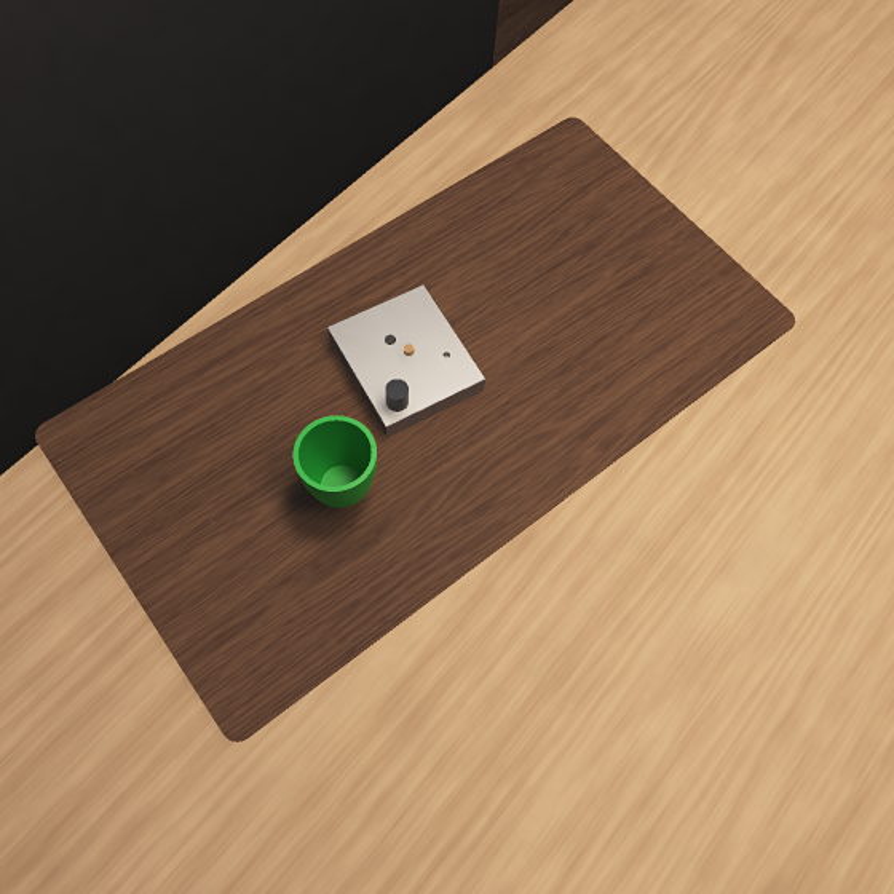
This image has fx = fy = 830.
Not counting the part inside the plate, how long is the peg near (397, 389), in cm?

2

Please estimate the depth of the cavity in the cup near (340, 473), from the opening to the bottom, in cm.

7

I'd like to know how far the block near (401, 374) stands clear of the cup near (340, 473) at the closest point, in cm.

3

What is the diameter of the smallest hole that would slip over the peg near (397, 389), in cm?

2

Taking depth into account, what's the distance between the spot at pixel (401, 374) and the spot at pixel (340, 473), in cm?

11

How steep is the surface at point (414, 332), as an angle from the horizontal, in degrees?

0

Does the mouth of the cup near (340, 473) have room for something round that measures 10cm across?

No.

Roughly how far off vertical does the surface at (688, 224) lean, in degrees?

85

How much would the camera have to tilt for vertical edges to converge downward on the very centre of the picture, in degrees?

25

